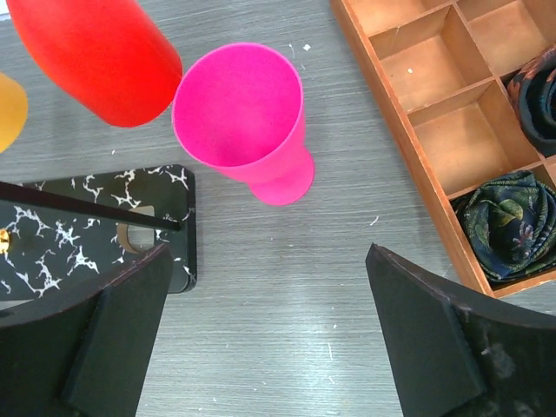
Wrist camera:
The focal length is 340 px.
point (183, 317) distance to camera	0.367 meters
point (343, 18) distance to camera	0.355 meters
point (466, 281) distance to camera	0.300 meters
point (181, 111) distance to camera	0.224 meters
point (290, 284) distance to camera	0.351 meters
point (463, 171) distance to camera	0.330 meters
